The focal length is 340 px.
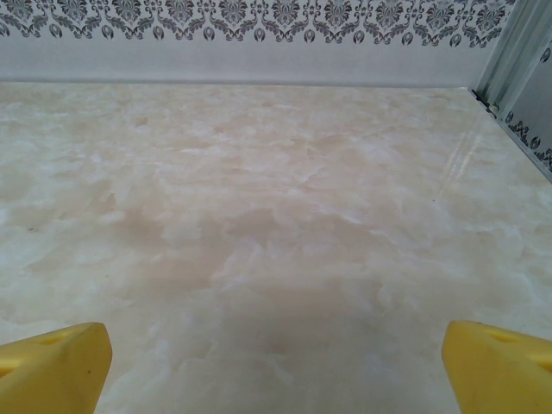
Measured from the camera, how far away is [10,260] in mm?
219

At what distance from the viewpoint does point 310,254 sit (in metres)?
0.230

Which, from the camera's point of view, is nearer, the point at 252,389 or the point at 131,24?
the point at 252,389

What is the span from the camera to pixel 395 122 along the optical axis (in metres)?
0.355

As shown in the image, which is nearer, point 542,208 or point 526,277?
point 526,277

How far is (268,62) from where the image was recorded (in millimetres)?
422

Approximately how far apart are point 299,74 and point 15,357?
16.64 inches

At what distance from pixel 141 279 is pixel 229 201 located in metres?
0.087

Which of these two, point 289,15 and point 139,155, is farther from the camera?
point 289,15

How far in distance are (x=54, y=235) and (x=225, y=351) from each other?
14.9 cm

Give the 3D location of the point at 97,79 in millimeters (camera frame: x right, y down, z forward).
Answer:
(-225, -165, 423)

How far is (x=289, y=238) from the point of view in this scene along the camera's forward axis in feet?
0.785

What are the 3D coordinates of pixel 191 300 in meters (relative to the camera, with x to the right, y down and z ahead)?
(-0.051, 0.054, 0.203)

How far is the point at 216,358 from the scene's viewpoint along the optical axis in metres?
0.180

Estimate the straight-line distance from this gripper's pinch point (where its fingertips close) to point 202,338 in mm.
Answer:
109

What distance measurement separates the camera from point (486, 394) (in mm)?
76

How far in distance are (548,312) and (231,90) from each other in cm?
35.1

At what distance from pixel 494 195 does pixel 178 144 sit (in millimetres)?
278

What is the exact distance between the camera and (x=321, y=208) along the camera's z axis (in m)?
0.261

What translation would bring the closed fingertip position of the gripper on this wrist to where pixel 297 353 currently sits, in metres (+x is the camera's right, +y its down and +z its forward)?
(0.011, 0.042, 0.090)

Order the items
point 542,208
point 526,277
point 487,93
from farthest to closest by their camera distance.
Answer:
point 487,93
point 542,208
point 526,277

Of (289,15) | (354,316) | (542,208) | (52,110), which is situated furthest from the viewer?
(289,15)

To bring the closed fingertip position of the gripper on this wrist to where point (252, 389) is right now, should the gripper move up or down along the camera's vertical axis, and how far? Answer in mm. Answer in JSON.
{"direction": "down", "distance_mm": 55}

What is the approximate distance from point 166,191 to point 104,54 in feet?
0.840

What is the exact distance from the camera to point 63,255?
223mm

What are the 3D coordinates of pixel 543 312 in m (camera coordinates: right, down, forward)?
(0.163, 0.062, 0.204)

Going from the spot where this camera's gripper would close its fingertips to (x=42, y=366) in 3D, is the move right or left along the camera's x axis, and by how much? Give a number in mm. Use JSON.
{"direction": "left", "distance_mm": 48}
